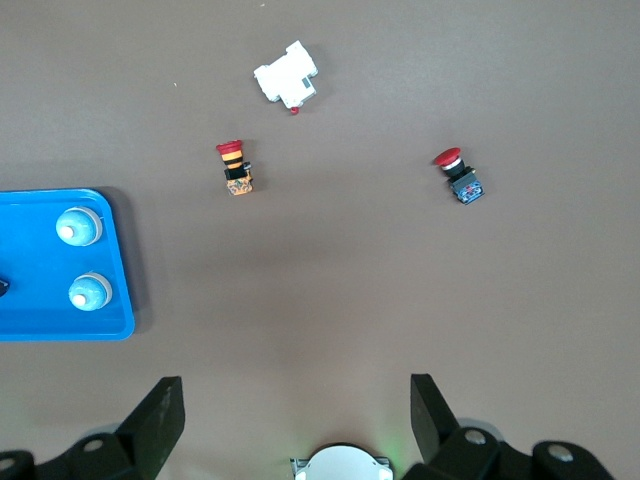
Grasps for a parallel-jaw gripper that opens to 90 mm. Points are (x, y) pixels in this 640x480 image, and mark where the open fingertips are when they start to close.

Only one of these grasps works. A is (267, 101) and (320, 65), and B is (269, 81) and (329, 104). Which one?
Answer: A

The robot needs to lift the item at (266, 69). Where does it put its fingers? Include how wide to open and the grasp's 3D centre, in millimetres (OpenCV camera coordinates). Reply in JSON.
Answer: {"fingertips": [[279, 108], [312, 50]], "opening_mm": 90, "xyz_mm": [-38, -227, 541]}

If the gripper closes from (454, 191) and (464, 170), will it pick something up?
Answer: No

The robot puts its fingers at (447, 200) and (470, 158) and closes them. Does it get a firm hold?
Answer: Yes

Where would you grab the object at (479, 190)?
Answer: [[440, 185], [476, 163]]

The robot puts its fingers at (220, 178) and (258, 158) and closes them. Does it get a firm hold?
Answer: Yes

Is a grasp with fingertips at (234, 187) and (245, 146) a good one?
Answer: No

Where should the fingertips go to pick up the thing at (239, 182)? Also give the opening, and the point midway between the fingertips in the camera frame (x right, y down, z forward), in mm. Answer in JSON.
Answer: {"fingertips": [[221, 171], [257, 162]], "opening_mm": 58, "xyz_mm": [-125, -112, 584]}

